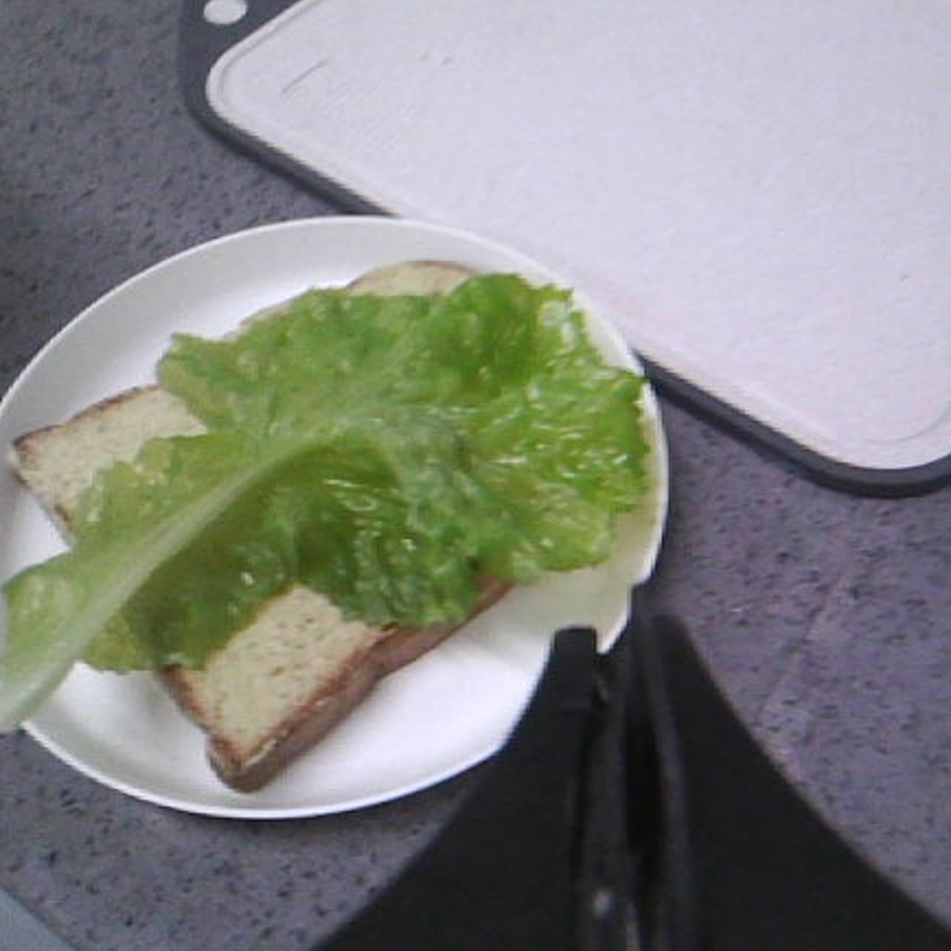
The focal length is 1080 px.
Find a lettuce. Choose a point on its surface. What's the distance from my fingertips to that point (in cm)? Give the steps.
Where the fingertips would meet: pixel (630, 706), depth ≈ 11.7 cm
Lettuce: pixel (397, 448), depth ≈ 26.0 cm
Forward = object depth − fingertip depth = 26.0 − 11.7 = 14.3 cm
Right of the fingertips ≈ -5.2 cm
Down from the fingertips ≈ -2.3 cm
Total distance = √(forward² + right² + down²) = √(14.3² + (-5.2)² + (-2.3)²) = 15.4 cm
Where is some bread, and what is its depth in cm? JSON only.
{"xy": [290, 675], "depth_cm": 25.3}
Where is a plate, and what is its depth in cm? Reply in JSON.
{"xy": [445, 711], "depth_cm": 27.0}
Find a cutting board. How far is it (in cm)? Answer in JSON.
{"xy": [831, 178], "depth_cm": 39.4}
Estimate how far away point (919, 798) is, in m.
0.27
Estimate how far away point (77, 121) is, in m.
0.39
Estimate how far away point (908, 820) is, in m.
0.27
